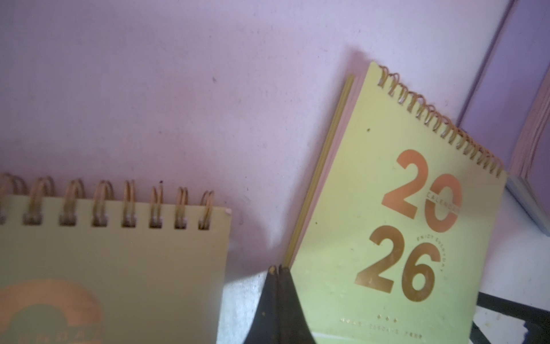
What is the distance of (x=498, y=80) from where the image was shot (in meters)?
0.153

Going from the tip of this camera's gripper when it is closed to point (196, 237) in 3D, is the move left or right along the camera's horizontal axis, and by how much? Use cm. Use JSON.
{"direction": "left", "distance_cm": 3.1}

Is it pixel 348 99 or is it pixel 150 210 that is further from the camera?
pixel 348 99

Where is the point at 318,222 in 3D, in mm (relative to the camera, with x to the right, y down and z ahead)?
(22, 26, 99)

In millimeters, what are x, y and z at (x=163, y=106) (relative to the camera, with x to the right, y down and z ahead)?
(-45, -24, 78)

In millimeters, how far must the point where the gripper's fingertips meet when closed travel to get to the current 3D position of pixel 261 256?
12

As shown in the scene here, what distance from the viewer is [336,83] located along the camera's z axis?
10.2 centimetres

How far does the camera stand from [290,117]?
0.096 metres

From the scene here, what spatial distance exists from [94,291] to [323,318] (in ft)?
0.340

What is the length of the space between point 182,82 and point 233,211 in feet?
0.187

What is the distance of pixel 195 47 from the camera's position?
0.079m

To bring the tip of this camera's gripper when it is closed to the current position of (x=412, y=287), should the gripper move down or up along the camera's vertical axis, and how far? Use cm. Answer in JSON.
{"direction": "down", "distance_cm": 2.0}

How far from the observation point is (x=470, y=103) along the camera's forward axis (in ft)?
0.467

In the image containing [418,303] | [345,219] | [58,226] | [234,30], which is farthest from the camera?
[418,303]

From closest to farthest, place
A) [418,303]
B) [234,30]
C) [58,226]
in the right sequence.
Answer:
[58,226] < [234,30] < [418,303]

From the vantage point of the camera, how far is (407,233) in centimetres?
11.7

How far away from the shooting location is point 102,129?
0.072 metres

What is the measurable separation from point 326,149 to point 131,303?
10.1cm

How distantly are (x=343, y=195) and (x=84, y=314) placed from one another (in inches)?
4.38

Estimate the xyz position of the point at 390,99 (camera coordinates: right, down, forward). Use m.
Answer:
(0.061, -0.035, 0.102)

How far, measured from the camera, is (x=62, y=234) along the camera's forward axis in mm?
61

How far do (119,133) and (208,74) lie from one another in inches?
1.60

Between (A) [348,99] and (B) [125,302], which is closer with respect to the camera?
(B) [125,302]

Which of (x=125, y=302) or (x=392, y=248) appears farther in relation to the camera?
(x=392, y=248)

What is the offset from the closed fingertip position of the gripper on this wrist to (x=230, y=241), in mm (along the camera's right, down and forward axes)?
(-22, -18, -2)

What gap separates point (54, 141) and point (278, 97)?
86 mm

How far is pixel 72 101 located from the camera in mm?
68
